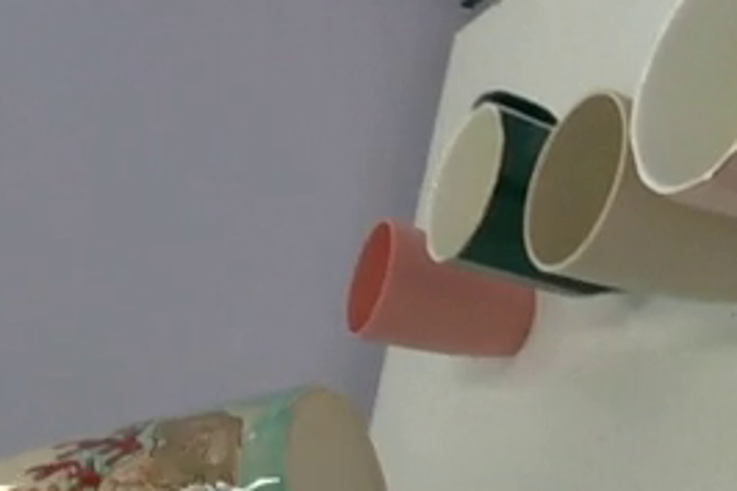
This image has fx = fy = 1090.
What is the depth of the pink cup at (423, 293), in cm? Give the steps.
Actual size ≈ 11.7 cm
Edges: (356, 271), (527, 328)
Size in pixels = √((527 − 356)² + (328 − 271)²) = 180 px
Depth = focal length × actual size ÷ size in pixels = 1090 × 11.7 ÷ 180 = 70.8 cm
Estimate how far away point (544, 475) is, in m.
0.64
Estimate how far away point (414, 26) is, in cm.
100.4
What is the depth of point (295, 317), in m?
0.97
